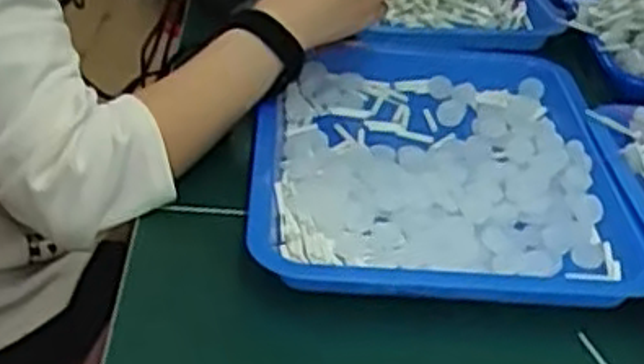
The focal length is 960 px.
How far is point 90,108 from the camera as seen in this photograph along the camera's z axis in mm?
620

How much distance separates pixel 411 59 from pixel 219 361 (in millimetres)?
306

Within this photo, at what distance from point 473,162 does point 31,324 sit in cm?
40.1

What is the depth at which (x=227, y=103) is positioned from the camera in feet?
2.317

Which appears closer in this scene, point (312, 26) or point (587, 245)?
point (587, 245)

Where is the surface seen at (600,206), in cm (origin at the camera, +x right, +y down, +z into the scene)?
(19.7, 1.7, 68.4)

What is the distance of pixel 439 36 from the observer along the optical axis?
0.884m

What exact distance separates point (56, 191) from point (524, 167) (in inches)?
13.54

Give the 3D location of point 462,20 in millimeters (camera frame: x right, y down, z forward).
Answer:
(143, -165, 986)

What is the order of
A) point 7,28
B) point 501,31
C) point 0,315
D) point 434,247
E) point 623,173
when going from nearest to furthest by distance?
point 7,28 < point 434,247 < point 623,173 < point 0,315 < point 501,31

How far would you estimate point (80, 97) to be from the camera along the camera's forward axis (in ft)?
2.027

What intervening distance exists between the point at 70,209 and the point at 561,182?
1.151 ft

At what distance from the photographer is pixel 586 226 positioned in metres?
0.672

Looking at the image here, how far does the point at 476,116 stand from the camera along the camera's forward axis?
0.806 metres

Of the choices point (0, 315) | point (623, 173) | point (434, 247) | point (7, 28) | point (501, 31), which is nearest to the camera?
point (7, 28)

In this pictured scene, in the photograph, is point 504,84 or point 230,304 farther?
point 504,84

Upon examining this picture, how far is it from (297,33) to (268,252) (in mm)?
209

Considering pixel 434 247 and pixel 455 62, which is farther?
pixel 455 62

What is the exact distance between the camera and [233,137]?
27.65 inches

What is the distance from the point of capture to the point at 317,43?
769 millimetres

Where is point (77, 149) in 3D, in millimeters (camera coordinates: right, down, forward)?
(-156, -21, 606)

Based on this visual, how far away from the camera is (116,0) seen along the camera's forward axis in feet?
6.703

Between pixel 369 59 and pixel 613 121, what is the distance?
0.682ft
